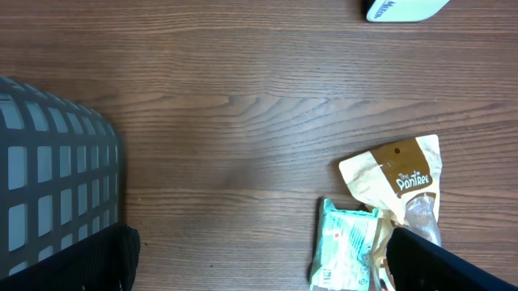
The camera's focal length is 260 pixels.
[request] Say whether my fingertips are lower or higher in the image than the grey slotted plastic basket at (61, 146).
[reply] lower
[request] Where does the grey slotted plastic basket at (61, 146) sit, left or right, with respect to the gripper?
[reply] left
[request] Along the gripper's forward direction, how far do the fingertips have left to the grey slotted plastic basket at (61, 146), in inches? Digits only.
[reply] 4.1
